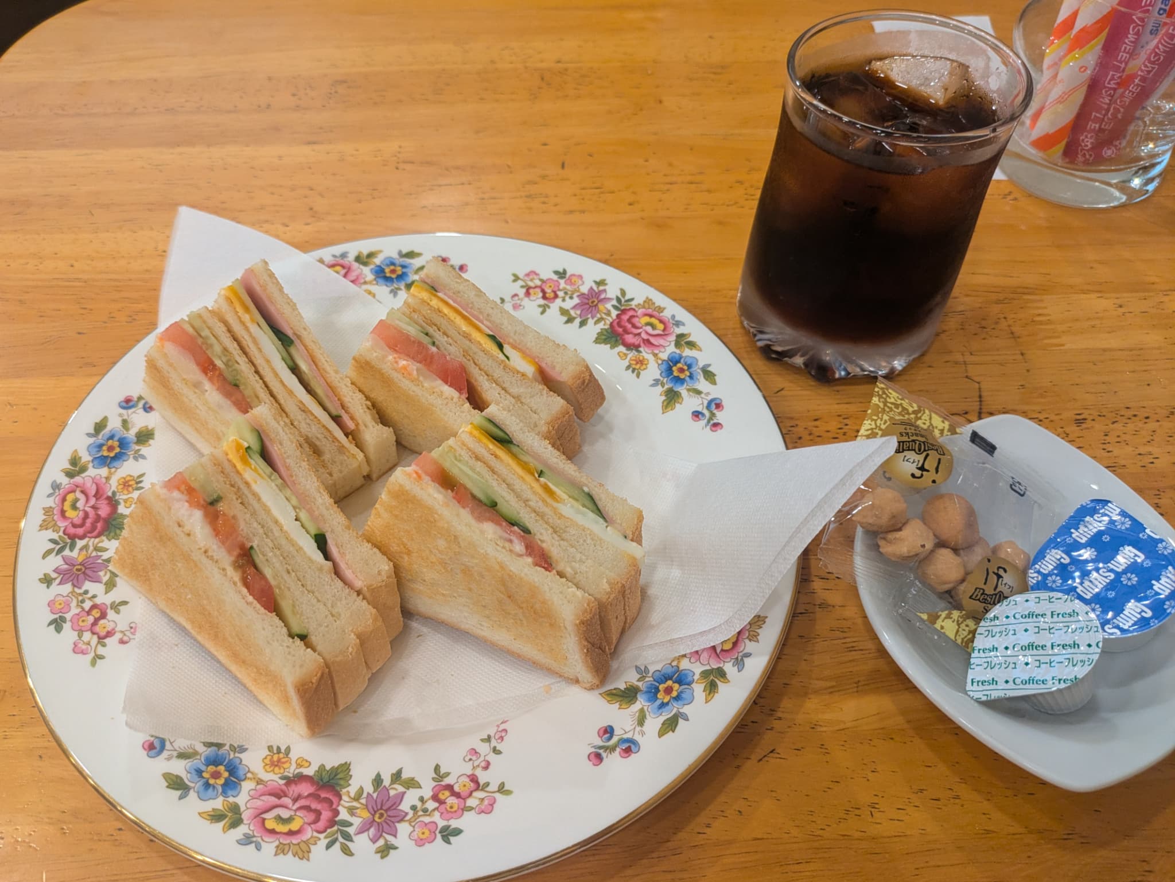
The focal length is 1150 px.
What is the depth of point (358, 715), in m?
0.294
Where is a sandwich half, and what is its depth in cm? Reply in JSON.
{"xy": [511, 551], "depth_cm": 31.1}
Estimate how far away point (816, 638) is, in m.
0.312
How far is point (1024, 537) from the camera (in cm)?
30.9
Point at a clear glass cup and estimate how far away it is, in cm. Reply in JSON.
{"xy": [872, 201], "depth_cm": 31.3}
